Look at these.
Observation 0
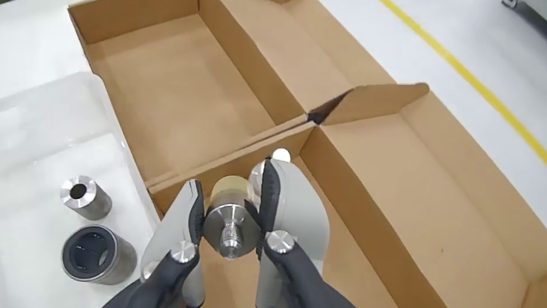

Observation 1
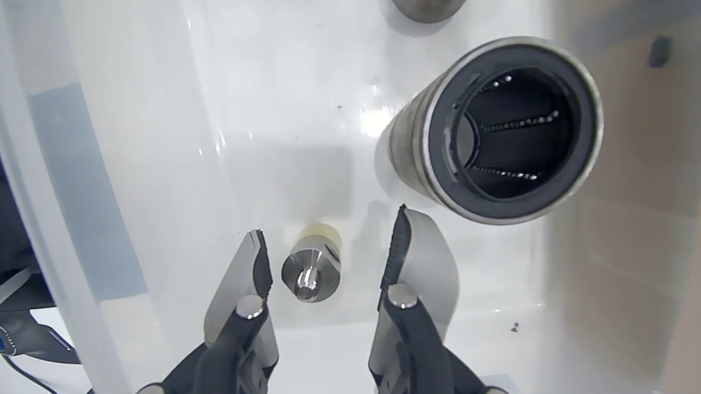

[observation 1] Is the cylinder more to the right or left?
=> Right
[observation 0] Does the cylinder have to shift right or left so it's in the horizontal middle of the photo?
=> Right
